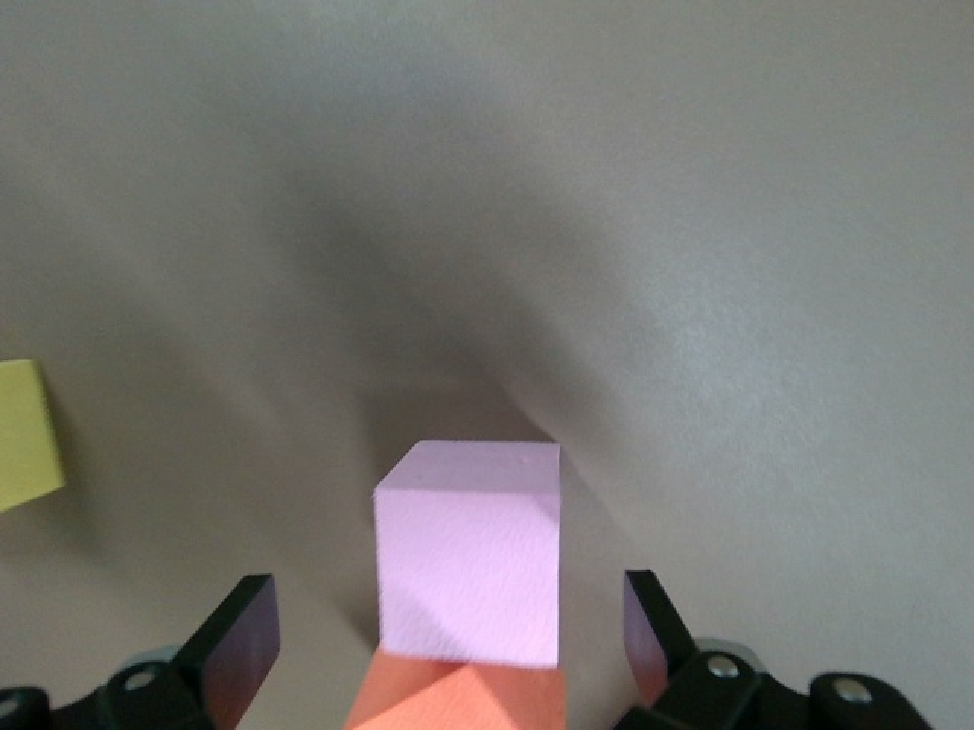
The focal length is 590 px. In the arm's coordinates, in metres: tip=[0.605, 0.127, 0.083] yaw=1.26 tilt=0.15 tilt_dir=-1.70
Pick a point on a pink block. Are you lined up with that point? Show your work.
Pink block: at (469, 549)
Going straight down, the gripper lands at: (466, 545)
Gap right in the image ≈ 0.002 m
Gap up in the image ≈ -0.002 m
Image right, in the arm's axes = (cos(yaw), sin(yaw)) = (cos(1.26), sin(1.26)) = (0.306, 0.952)
Image up, in the arm's axes = (-sin(yaw), cos(yaw)) = (-0.952, 0.306)
Move = gap right × image right + gap up × image up = 0.002 × (0.306, 0.952) + (-0.002) × (-0.952, 0.306) = (0.003, 0.001) m
New position = tip + move = (0.605, 0.127) + (0.003, 0.001) = (0.608, 0.128) m
Length of the move = √(0.003² + 0.001²) = 0.003 m
Lined up (within 0.02 m)? 0.003 < 0.02, so yes
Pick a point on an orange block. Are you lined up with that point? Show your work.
Orange block: at (457, 695)
Going straight down, the gripper lands at: (466, 545)
Gap right in the image ≈ -0.004 m
Gap up in the image ≈ -0.056 m
Image right, in the arm's axes = (cos(yaw), sin(yaw)) = (cos(1.26), sin(1.26)) = (0.306, 0.952)
Image up, in the arm's axes = (-sin(yaw), cos(yaw)) = (-0.952, 0.306)
Move = gap right × image right + gap up × image up = -0.004 × (0.306, 0.952) + (-0.056) × (-0.952, 0.306) = (0.052, -0.021) m
New position = tip + move = (0.605, 0.127) + (0.052, -0.021) = (0.657, 0.106) m
Length of the move = √(0.052² + (-0.021)²) = 0.056 m
Lined up (within 0.02 m)? 0.056 ≥ 0.02, so no
